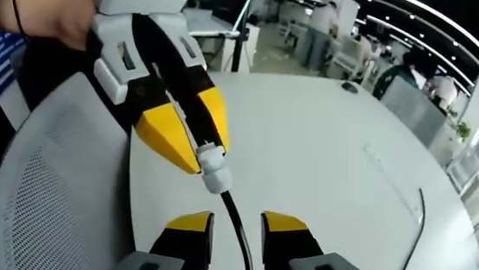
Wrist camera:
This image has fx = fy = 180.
Prompt: How far back from the lens is the gland?
Response: It's 11.4cm away.

Prompt: open gripper how much for the gland?
Response: Best guess: 1.7cm.

